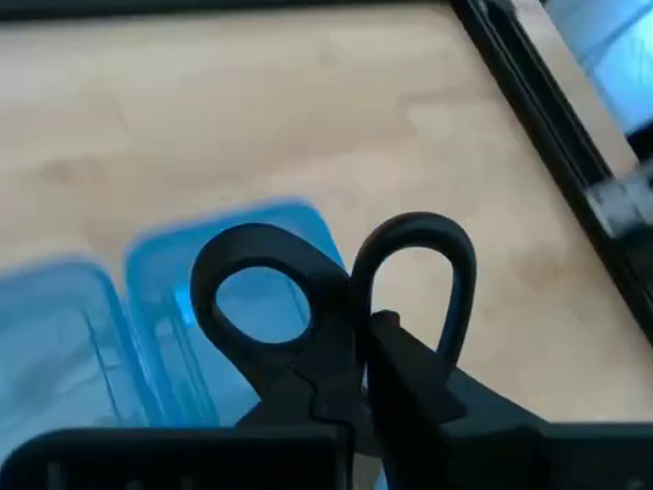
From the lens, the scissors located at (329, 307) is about 11.0 cm away.
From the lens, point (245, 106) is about 37.9 cm away.
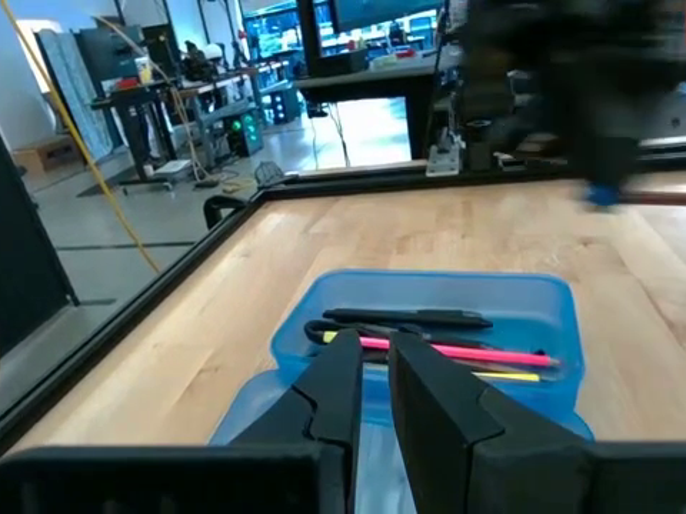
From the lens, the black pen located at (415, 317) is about 41.4 cm away.
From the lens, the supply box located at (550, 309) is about 38.4 cm away.
